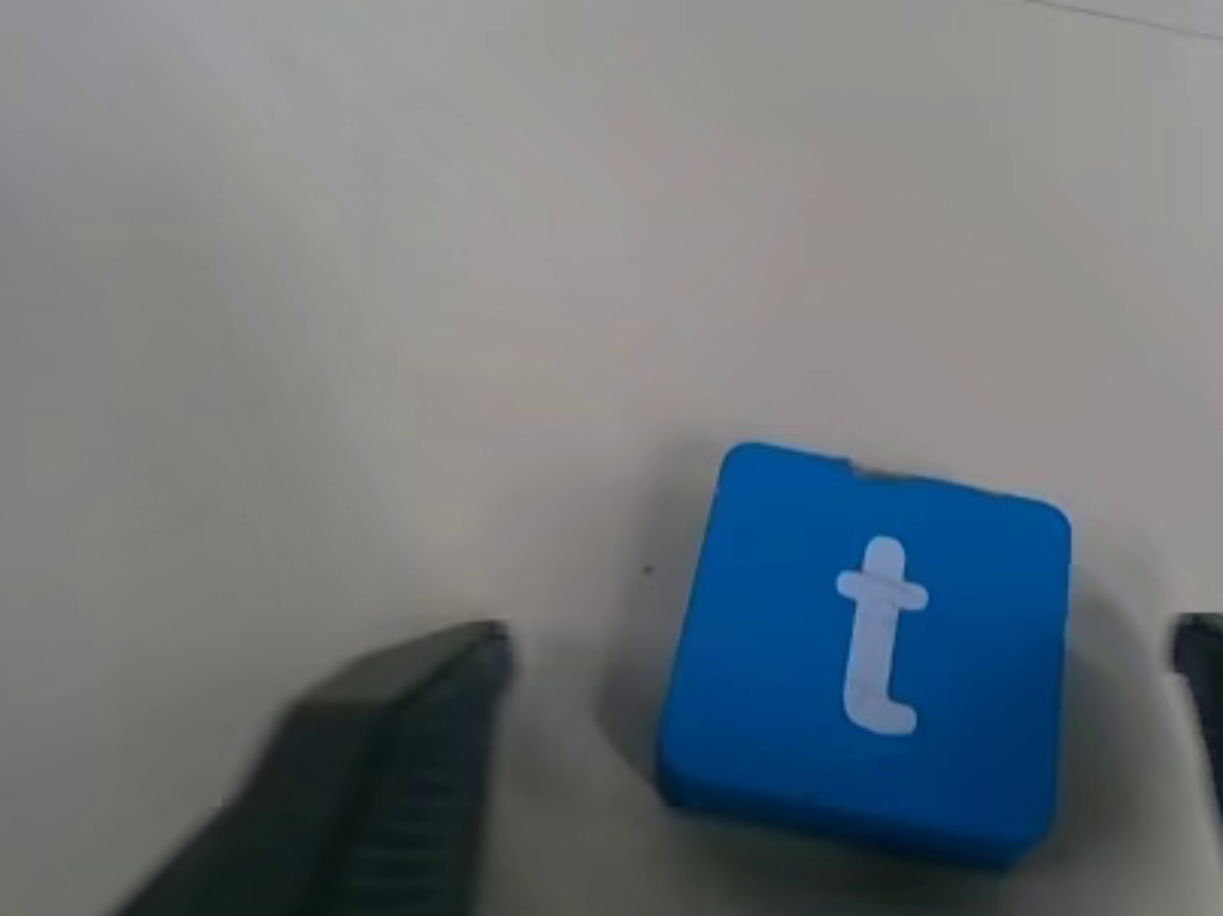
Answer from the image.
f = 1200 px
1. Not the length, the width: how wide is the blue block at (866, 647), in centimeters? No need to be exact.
3
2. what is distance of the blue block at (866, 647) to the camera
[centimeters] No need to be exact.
10
